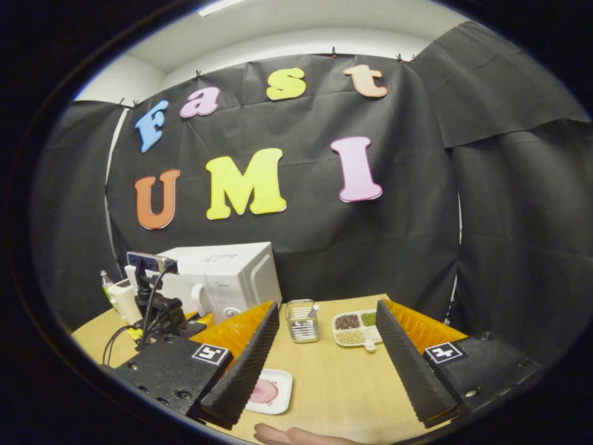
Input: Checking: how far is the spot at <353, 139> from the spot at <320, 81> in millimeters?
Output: My estimate is 424 millimeters.
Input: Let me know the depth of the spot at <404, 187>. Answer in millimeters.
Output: 682 millimeters or so.
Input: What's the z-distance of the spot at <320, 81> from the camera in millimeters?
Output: Depth: 730 millimeters.
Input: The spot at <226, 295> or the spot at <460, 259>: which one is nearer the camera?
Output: The spot at <226, 295>, I think.
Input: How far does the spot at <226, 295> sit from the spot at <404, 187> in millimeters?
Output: About 726 millimeters, straight-line.
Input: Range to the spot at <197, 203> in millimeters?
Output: Somewhere near 813 millimeters.
